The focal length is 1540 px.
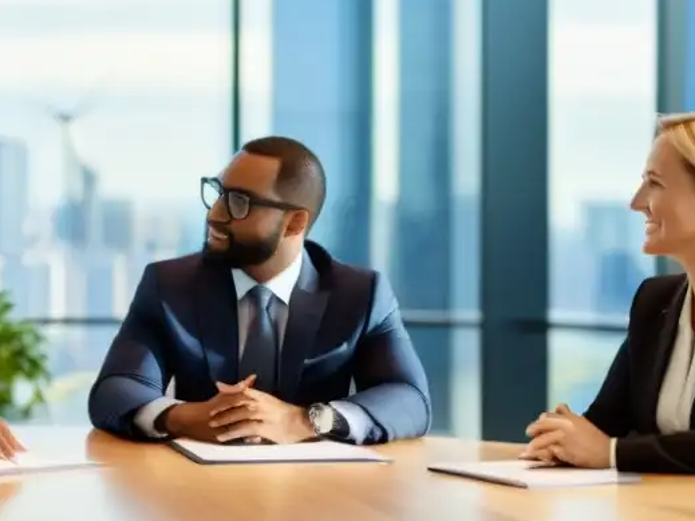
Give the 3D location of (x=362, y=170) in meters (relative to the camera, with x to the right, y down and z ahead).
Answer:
(0.08, -0.49, 8.39)

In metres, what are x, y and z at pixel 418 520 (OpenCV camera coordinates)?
(0.11, 0.40, 2.37)

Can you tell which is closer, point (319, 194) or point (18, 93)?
point (319, 194)

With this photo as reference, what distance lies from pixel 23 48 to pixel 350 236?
206 centimetres

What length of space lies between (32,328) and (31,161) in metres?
0.94

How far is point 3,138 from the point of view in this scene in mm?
8342

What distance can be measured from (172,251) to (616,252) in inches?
92.8

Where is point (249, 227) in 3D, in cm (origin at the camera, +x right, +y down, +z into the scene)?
(-23, -8, 361)

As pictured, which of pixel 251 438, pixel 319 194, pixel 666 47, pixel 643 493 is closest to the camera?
pixel 643 493

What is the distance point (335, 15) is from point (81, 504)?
6.16m

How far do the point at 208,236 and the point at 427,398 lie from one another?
648mm

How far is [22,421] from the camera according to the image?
821 cm

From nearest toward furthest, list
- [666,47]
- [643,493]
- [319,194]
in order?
[643,493], [319,194], [666,47]

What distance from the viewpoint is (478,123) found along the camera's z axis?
27.1ft

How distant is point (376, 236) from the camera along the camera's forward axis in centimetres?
840

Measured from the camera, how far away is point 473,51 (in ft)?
27.1

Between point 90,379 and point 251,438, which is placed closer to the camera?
point 251,438

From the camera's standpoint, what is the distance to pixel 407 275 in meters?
8.40

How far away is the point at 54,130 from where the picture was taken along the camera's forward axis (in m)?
8.36

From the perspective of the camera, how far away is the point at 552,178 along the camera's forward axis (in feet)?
26.6

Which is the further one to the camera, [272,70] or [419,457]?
[272,70]

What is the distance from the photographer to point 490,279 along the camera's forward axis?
8.08 metres

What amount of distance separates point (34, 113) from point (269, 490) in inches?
239
